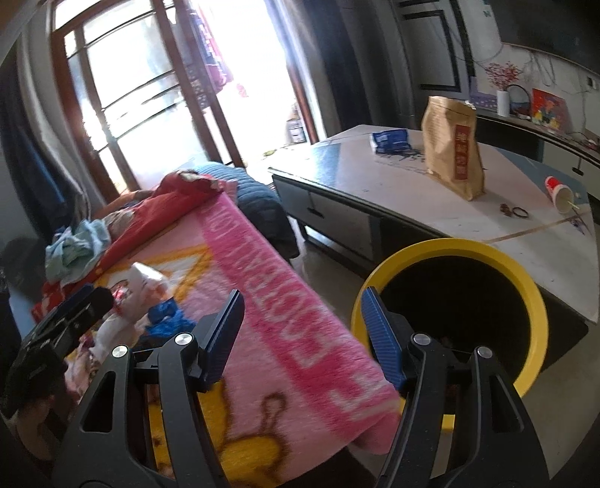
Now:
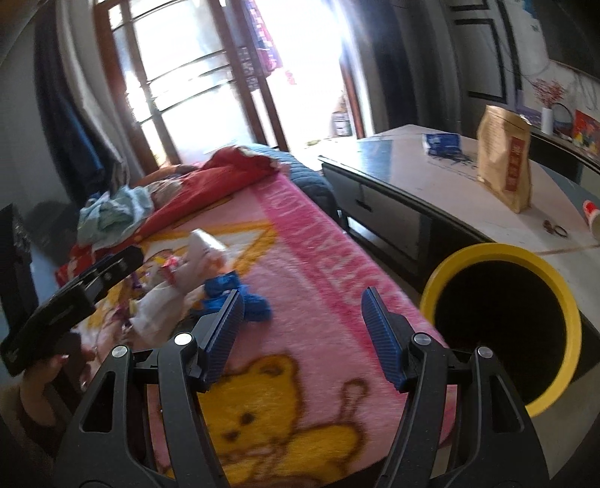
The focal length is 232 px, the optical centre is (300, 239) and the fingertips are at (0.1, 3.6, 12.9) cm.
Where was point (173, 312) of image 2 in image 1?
[124, 341]
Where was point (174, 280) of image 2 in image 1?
[121, 311]
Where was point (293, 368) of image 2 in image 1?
[221, 384]
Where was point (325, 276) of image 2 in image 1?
[250, 295]
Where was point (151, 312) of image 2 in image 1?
[106, 342]
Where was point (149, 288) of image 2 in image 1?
[104, 319]
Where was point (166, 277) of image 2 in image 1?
[113, 309]
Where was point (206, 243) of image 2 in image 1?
[144, 274]
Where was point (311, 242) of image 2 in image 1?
[240, 263]
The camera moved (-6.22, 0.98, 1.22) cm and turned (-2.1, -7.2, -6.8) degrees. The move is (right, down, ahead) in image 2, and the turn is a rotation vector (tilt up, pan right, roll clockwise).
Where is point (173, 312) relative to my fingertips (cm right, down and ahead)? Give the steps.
In image 1: (124, 341)
Lens distortion: too large to triangulate
Depth by eye ≈ 24.0 cm
Right of the camera ≈ -15.3 cm
Down from the camera ≈ 8.9 cm
Offset = (right, down, depth) - fingertips = (-15.3, 8.9, 24.0) - (0.1, 3.6, 12.9) = (-15.4, 5.3, 11.1) cm
Would closing now pinch that exact spot? no
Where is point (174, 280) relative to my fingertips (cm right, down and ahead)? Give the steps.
In image 1: (121, 311)
Lens distortion: too large to triangulate
Depth by eye ≈ 23.8 cm
Right of the camera ≈ -14.5 cm
Down from the camera ≈ 4.7 cm
Offset = (right, down, depth) - fingertips = (-14.5, 4.7, 23.8) - (0.1, 3.6, 12.9) = (-14.6, 1.1, 10.9) cm
Would closing now pinch that exact spot? no
